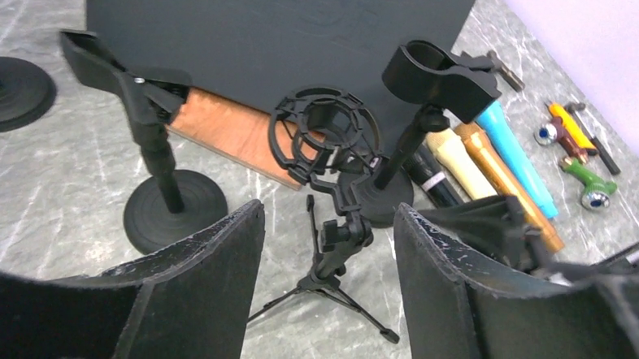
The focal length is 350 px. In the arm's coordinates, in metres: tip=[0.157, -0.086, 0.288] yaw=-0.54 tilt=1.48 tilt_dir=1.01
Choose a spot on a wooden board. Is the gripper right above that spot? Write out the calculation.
Wooden board: at (223, 125)
Spot straight below the gripper: (266, 320)
Offset right in the picture ~ -0.090 m
Offset up in the picture ~ 0.235 m
Picture right, in the arm's axes = (cos(yaw), sin(yaw)) = (cos(-0.54), sin(-0.54)) = (0.858, -0.514)
Picture up, in the arm's axes = (-sin(yaw), cos(yaw)) = (0.514, 0.858)
Move = offset right * picture right + offset up * picture up = -0.090 * (0.858, -0.514) + 0.235 * (0.514, 0.858) = (0.044, 0.248) m
Goal = tip + move = (0.157, -0.086) + (0.044, 0.248) = (0.201, 0.162) m
Distance to move = sqrt(0.044**2 + 0.248**2) = 0.252 m
Lined up (within 0.02 m)? 0.252 >= 0.02, so no
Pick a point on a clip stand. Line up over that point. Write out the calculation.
Clip stand: at (176, 205)
Spot straight below the gripper: (266, 320)
Offset right in the picture ~ -0.113 m
Offset up in the picture ~ 0.101 m
Picture right, in the arm's axes = (cos(yaw), sin(yaw)) = (cos(-0.54), sin(-0.54)) = (0.858, -0.514)
Picture up, in the arm's axes = (-sin(yaw), cos(yaw)) = (0.514, 0.858)
Move = offset right * picture right + offset up * picture up = -0.113 * (0.858, -0.514) + 0.101 * (0.514, 0.858) = (-0.045, 0.145) m
Goal = tip + move = (0.157, -0.086) + (-0.045, 0.145) = (0.112, 0.059) m
Distance to move = sqrt((-0.045)**2 + 0.145**2) = 0.152 m
Already lined up (within 0.02 m)? 0.152 >= 0.02, so no
